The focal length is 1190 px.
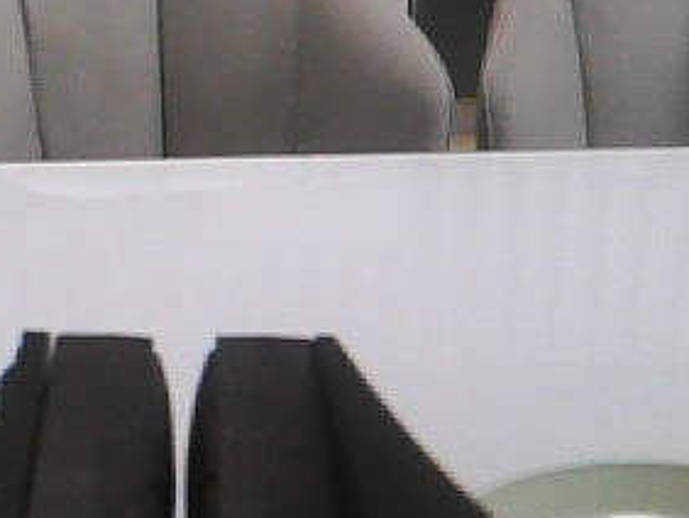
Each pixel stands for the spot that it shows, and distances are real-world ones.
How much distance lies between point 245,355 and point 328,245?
0.628 metres

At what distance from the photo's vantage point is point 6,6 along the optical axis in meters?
1.045

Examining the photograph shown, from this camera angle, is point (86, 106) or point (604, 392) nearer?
point (604, 392)

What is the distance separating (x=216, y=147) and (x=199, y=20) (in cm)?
12.4

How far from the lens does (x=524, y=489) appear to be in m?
0.454

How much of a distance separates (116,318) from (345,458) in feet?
1.801

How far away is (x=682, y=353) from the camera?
2.044 ft

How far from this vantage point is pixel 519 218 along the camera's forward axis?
79.1 cm

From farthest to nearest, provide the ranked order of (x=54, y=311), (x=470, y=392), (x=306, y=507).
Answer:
(x=54, y=311) > (x=470, y=392) > (x=306, y=507)

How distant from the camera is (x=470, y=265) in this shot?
0.716m

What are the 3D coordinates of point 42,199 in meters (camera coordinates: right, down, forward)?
(-0.204, -0.039, 0.795)

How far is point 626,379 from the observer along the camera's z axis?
0.594m

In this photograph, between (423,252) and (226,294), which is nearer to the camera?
(226,294)

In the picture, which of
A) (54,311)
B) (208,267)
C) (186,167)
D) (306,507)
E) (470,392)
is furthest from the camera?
(186,167)

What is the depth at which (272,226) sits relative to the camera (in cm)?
76.5

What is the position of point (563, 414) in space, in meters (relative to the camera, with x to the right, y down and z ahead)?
(0.095, 0.068, 0.562)

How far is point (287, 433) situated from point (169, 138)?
1.072 metres

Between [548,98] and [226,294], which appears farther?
[548,98]

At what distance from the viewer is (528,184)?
0.852m

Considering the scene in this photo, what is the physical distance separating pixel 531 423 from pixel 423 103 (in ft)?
1.842

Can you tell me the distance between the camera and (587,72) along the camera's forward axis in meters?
1.185

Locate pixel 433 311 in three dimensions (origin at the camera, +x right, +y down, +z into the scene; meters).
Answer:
(0.046, 0.027, 0.655)

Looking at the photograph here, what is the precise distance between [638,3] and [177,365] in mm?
773
